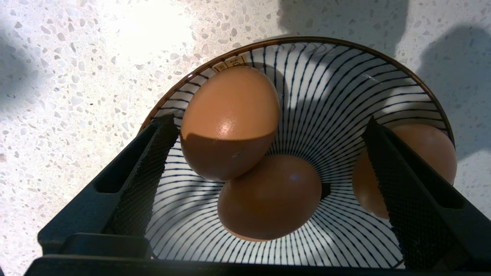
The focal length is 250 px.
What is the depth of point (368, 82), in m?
0.136
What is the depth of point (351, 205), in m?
0.174
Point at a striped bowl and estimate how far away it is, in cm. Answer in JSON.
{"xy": [341, 83], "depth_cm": 13.8}
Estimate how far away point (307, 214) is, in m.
0.131
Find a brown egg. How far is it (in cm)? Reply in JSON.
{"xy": [268, 199], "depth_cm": 12.1}
